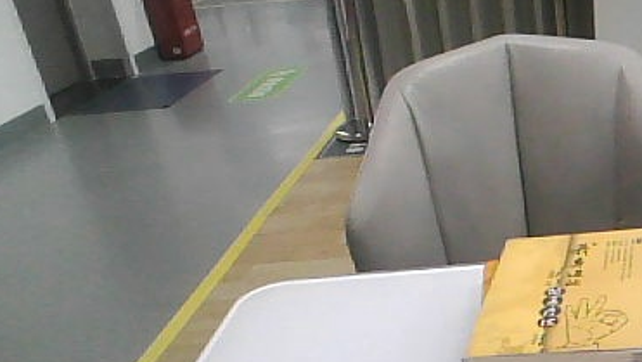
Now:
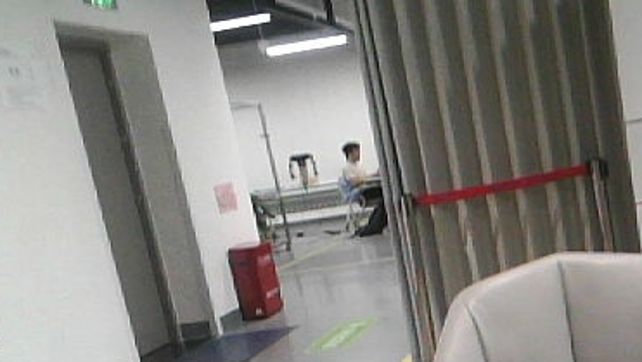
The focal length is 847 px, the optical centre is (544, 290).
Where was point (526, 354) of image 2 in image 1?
[468, 149]
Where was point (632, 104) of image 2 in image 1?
out of view
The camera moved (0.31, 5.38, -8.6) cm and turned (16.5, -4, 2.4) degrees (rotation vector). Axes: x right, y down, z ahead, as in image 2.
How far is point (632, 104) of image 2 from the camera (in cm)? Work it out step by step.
In image 1: out of view, so can't triangulate
Depth ≈ 332.5 cm
